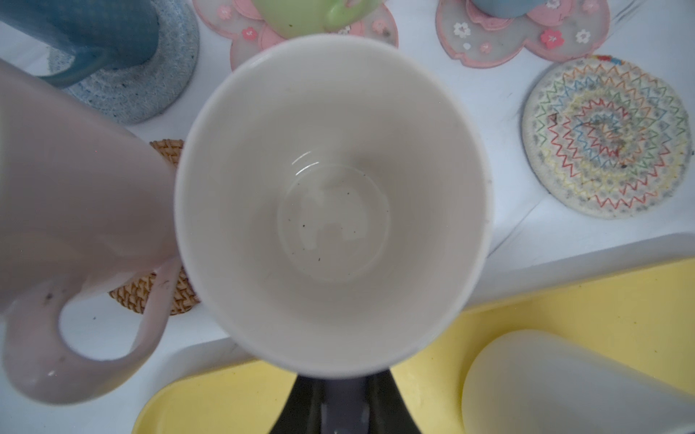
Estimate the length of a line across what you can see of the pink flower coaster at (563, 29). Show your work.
True size ≈ 11.8 cm
Opposite edges: (437, 33), (607, 33)
Size in pixels = 607 − 437 = 170 px
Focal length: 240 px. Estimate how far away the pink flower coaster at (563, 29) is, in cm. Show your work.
Distance = focal length × true size ÷ size in pixels = 240 × 11.8 ÷ 170 = 16.7 cm
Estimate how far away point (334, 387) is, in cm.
6.7
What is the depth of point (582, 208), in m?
0.156
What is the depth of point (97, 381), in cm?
7.1
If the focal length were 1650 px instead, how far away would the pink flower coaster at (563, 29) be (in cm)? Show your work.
Distance = focal length × true size ÷ size in pixels = 1650 × 11.8 ÷ 170 = 114.5 cm
